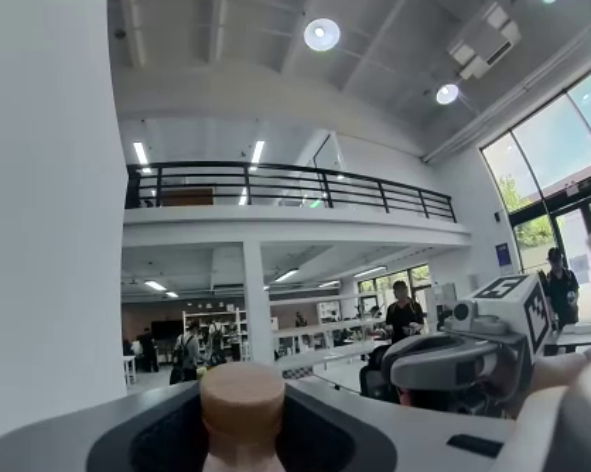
Where along the depth axis is the point at (109, 119), counting from the camera, in cm?

It's about 49 cm away.

I need to know: is the point at (375, 273) over 1400 cm from the camera?

No.

Does the point at (262, 294) appear deeper in the image than the point at (174, 324)?

No.

Next: the point at (139, 229) or the point at (287, 158), which is closer to the camera?

The closer one is the point at (139, 229).

camera to the point at (289, 195) distance pls
Answer in cm.

Around 331 cm.

